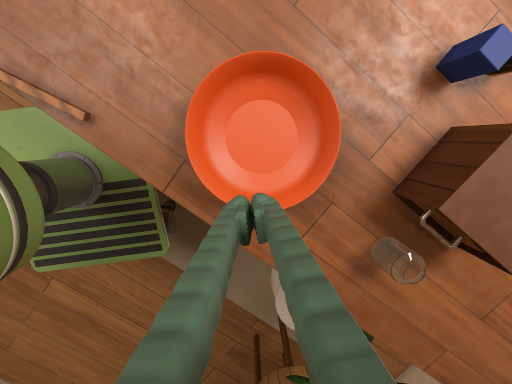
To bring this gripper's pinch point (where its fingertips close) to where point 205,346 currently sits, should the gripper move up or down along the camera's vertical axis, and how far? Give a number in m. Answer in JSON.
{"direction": "down", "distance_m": 0.040}

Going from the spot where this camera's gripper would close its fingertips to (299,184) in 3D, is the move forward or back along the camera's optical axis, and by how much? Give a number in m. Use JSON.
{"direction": "forward", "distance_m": 0.230}

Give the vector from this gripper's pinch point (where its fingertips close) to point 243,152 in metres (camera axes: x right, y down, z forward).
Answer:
(-0.022, -0.106, 0.239)

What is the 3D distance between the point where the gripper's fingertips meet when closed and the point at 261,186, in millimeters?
248

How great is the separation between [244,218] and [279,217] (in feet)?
0.11

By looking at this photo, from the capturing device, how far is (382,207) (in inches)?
20.35

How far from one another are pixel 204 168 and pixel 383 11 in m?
0.45

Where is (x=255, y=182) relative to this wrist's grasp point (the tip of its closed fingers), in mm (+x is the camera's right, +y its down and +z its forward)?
(3, -44, 246)

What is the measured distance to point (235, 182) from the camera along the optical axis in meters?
0.47

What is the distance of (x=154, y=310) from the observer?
4.944 feet

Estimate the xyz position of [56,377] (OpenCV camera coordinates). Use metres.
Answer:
(-1.422, 1.322, 1.608)

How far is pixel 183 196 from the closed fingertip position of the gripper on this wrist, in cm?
30.6

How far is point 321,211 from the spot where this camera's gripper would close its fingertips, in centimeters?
32.2

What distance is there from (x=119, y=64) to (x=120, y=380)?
1.715 ft

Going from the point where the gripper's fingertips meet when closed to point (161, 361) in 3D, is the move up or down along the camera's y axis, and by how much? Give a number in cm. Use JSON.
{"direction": "down", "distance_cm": 2.9}

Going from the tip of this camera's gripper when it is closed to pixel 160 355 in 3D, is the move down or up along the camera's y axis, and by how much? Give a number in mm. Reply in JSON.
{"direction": "down", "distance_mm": 29}

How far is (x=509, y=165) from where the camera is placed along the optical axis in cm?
36.9

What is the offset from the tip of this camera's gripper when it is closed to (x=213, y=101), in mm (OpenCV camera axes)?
(-76, -195, 195)

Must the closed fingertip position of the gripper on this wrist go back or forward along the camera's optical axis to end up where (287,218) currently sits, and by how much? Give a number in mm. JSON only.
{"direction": "back", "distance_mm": 61}

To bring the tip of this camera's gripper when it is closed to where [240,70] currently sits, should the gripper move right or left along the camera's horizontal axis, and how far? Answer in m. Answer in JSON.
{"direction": "left", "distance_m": 0.023}
